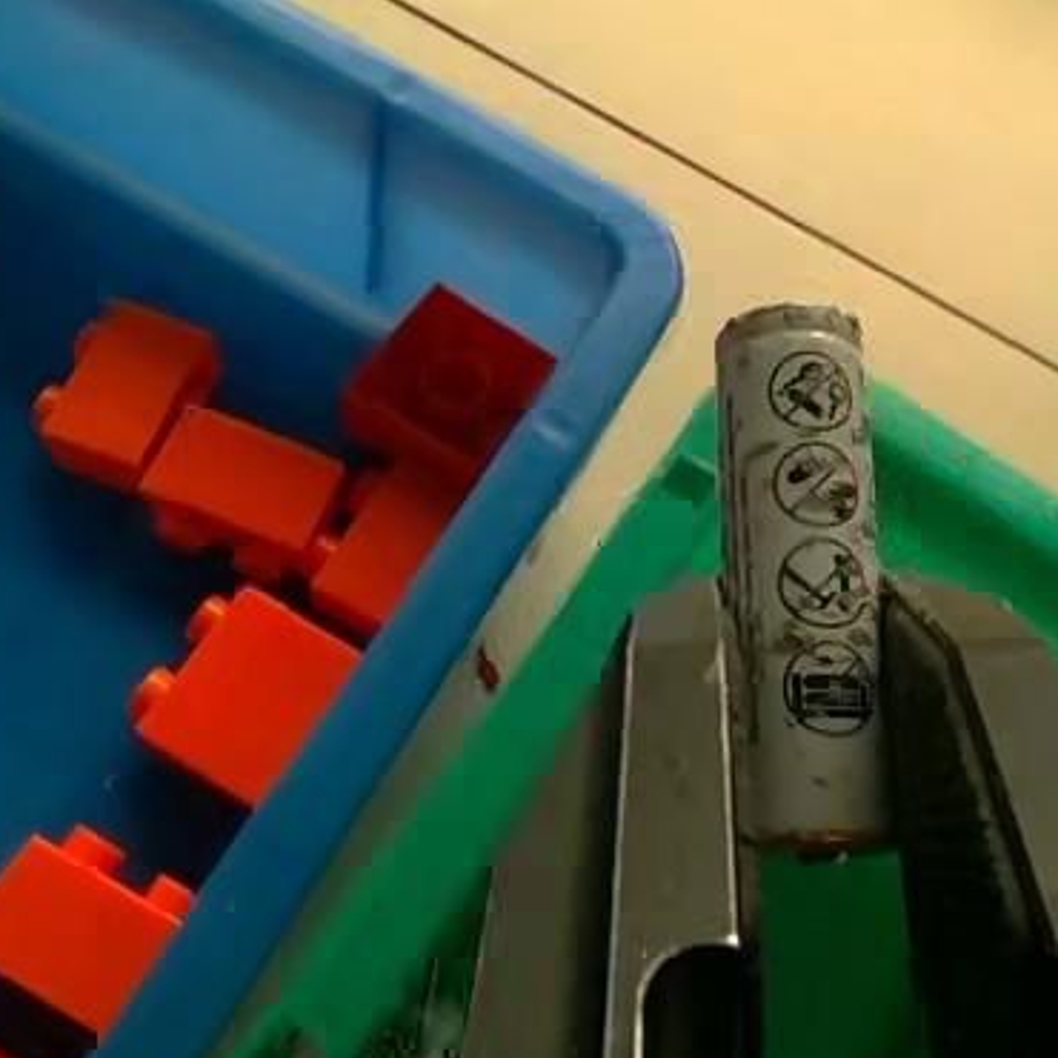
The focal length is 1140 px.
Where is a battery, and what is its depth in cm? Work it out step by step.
Pixel: (802, 576)
Edge pixels: (724, 583), (879, 577)
Size in pixels = √((879 - 724)² + (583 - 577)²) = 155 px
Real size ≈ 1.3 cm
Distance = focal length · real size / size in pixels = 1140 · 1.3 / 155 = 9.6 cm
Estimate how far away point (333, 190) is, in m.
0.203
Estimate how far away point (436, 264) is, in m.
0.207
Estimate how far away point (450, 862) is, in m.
0.136
